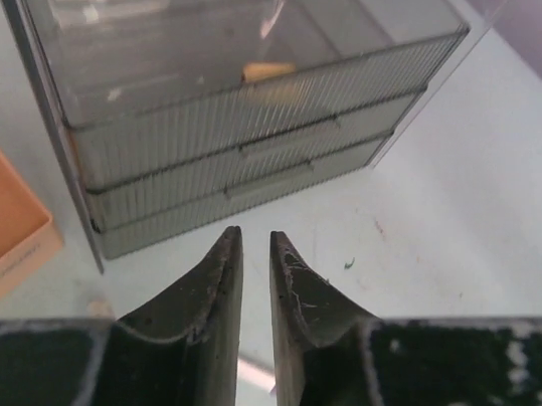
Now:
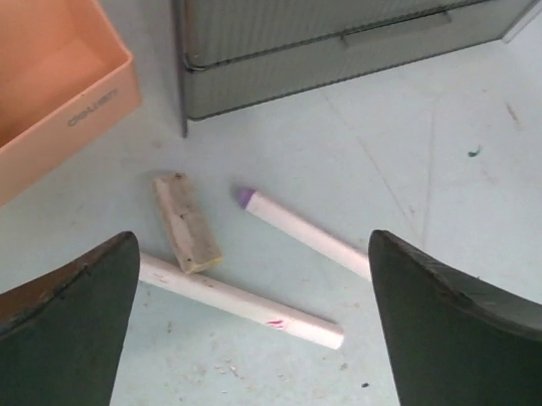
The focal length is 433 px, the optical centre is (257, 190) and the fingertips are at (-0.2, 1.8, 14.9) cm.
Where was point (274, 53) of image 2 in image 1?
[168, 211]
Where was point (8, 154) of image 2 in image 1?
out of view
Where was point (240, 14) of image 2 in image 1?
[133, 197]
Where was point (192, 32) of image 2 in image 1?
[96, 213]
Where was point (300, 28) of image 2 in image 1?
[186, 194]
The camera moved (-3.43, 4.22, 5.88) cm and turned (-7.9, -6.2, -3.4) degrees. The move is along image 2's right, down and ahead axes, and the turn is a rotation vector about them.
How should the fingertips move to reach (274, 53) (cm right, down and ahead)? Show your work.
In image 1: (168, 211)
Lens distortion: small
Without the rotation = (168, 211) rotated by (7.9, 6.2, 3.4) degrees = (216, 147)
Disparity in y = 147 - 53 = 94 px
Pixels from centre = 147 - 190 = -43 px
Depth = (focal length * move down - pixels from centre * move ahead) / disparity = (433 * 4.22 - (-43) * 5.88) / 94 = (1827.26 - (-252.84)) / 94 = 2080.1 / 94 = 22.1 cm
Right of the camera = (x - centre x) * depth / focal length = (274 - 257) * 22.1 / 433 = 0.9 cm
Down from the camera = (y - centre y) * depth / focal length = (53 - 190) * 22.1 / 433 = -7.0 cm
Offset = (right, down, depth) - fingertips = (0.9, -7.0, 22.1) - (-0.2, 1.8, 14.9) = (1.1, -8.8, 7.2) cm
Between the fingers? no
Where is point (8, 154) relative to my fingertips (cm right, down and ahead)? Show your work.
In image 1: out of view, so can't triangulate
Depth by eye ~ 20.4 cm
Right of the camera = (x - centre x) * depth / focal length = (8 - 257) * 20.4 / 433 = -11.7 cm
Down from the camera = (y - centre y) * depth / focal length = (154 - 190) * 20.4 / 433 = -1.7 cm
Offset = (right, down, depth) - fingertips = (-11.7, -1.7, 20.4) - (-0.2, 1.8, 14.9) = (-11.5, -3.5, 5.5) cm
Between the fingers? no
